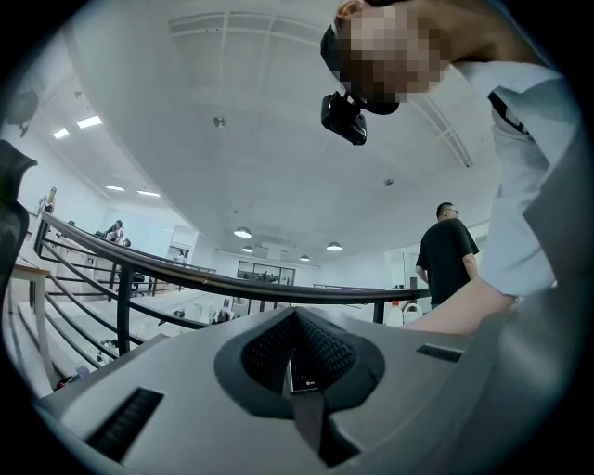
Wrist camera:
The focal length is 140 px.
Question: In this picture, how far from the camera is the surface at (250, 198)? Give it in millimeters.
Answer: Roughly 4385 mm.

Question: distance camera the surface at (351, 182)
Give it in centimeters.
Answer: Looks like 337.0 cm.

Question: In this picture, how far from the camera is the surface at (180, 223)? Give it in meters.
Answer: It's roughly 4.498 m from the lens.

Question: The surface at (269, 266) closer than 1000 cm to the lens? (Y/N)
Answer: Y

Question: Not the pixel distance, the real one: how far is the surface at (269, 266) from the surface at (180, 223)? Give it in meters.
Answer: Just about 4.348 m.

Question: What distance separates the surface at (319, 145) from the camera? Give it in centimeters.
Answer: Somewhere near 252.0 cm.

